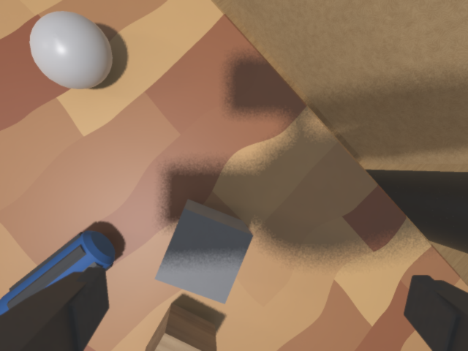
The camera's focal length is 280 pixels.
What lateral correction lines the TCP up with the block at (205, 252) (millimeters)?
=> It's 24 mm left.
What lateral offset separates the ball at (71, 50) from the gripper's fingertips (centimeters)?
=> Close to 9.0 cm left.
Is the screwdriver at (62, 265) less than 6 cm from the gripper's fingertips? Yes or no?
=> No.
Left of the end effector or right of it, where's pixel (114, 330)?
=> Confirmed: left.
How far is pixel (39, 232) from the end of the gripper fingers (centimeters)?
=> About 15.5 cm.
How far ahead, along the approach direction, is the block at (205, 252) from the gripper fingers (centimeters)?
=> Around 5.2 cm to go.
